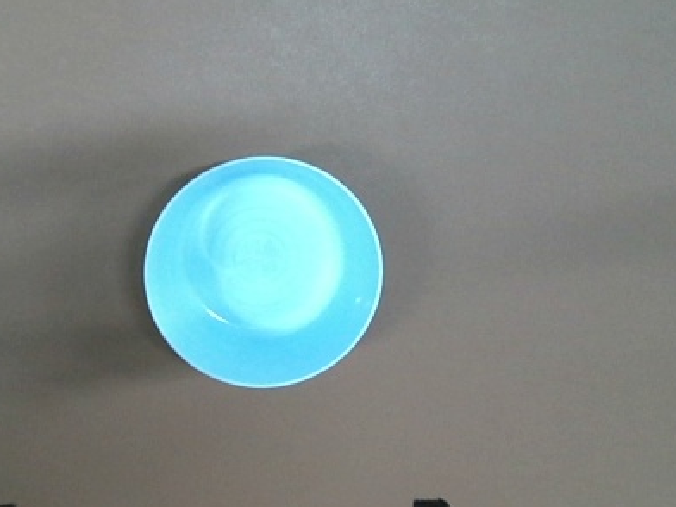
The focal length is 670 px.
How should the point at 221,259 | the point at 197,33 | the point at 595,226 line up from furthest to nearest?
the point at 595,226, the point at 221,259, the point at 197,33

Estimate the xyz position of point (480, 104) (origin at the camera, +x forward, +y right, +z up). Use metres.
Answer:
(0.376, 0.076, 0.081)

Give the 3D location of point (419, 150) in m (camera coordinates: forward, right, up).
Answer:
(0.376, 0.044, 0.056)

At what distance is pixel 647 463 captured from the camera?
43.8cm

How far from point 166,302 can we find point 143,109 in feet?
0.341

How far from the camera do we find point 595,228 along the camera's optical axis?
40.1 cm

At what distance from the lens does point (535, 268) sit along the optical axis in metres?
0.401

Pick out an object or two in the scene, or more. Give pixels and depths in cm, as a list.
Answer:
- blue bowl [261,271]: 37.3 cm

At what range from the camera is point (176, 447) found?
39.0 cm

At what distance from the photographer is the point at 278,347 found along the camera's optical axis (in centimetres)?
37.2

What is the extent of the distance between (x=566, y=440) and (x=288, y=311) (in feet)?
0.636

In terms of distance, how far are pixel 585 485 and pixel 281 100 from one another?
0.998 feet

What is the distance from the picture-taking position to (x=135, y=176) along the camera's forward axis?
0.355 metres

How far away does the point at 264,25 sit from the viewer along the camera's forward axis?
1.148 feet

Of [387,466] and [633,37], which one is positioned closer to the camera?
[633,37]

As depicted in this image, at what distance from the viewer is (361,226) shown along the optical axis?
349 millimetres

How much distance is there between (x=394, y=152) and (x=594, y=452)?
0.228 meters

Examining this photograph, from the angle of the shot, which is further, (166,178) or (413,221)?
(413,221)
